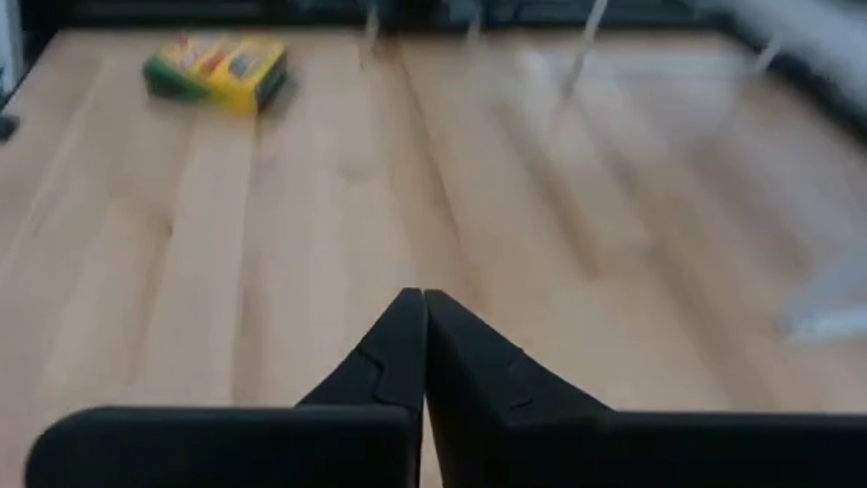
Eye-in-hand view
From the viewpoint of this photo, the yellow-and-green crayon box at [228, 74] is 39.5 cm away.
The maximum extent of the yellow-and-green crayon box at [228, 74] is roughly 11.2 cm.
